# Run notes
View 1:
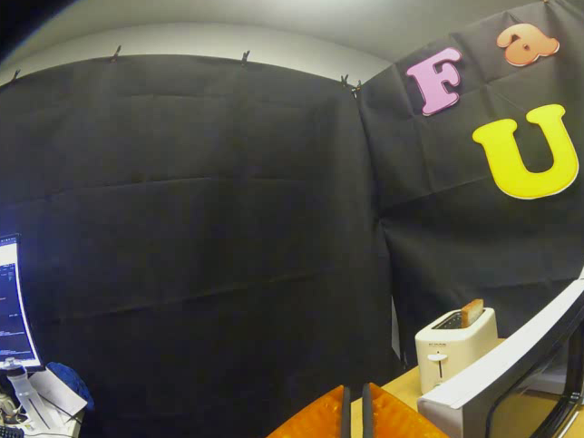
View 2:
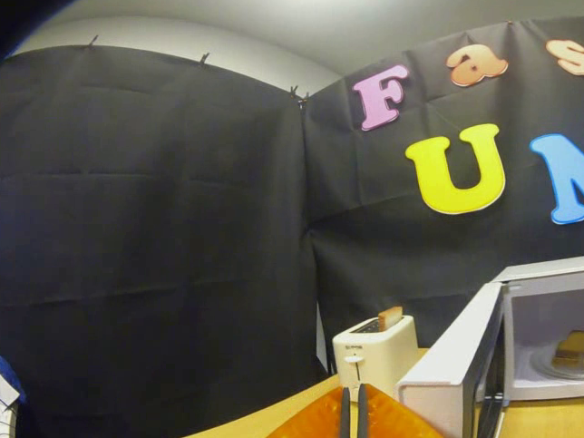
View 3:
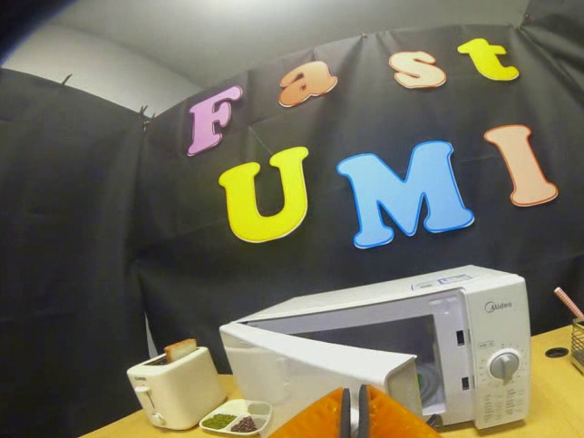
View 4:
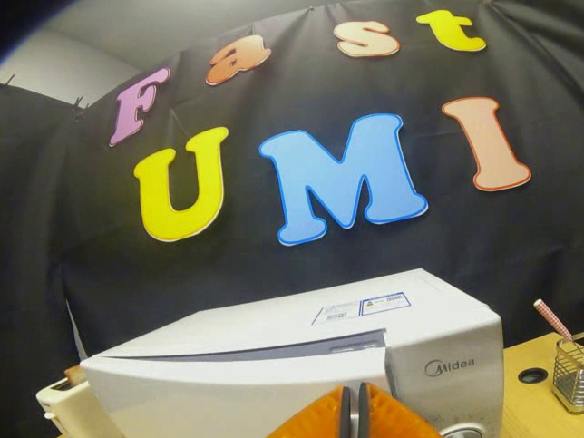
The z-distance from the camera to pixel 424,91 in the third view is 80.1 centimeters.
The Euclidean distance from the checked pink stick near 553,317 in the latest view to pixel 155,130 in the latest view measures 109.2 centimeters.
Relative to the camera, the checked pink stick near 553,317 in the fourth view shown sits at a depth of 24.9 centimeters.
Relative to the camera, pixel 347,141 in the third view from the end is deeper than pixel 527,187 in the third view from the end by 54.0 centimeters.
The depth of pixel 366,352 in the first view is 94.7 centimeters.
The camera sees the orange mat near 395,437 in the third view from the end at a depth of 7.2 centimeters.
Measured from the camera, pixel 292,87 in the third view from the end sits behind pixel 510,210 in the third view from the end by 81.2 centimeters.
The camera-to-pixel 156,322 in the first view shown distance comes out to 71.3 centimeters.
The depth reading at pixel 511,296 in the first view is 68.1 centimeters.
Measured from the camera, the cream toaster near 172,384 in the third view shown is 47.6 centimeters away.
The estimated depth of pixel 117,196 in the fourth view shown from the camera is 84.2 centimeters.
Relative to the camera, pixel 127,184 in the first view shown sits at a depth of 78.3 centimeters.
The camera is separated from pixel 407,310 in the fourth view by 19.2 centimeters.
